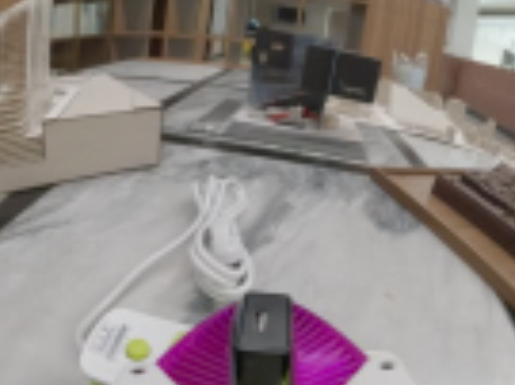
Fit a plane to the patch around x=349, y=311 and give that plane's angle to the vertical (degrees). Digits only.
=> 90
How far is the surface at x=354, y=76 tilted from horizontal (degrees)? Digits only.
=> 87
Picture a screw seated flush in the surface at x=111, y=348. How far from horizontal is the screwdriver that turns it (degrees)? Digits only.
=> 89
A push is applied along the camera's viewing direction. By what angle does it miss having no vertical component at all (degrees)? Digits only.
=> 27
